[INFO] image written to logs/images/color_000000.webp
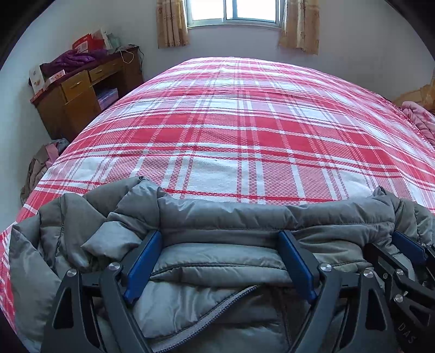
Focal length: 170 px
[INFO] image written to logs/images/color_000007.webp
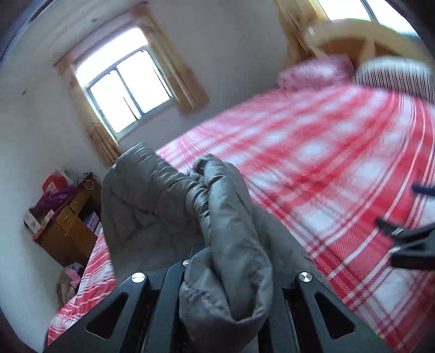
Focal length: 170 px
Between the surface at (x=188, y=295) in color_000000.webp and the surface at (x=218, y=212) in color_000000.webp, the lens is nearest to the surface at (x=188, y=295) in color_000000.webp.
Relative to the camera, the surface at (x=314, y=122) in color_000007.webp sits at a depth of 49 centimetres.
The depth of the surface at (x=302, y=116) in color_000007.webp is 58 centimetres.
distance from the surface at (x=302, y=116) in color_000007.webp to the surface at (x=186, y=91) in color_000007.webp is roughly 164 centimetres
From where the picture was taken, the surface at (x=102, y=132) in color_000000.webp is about 23 centimetres away.
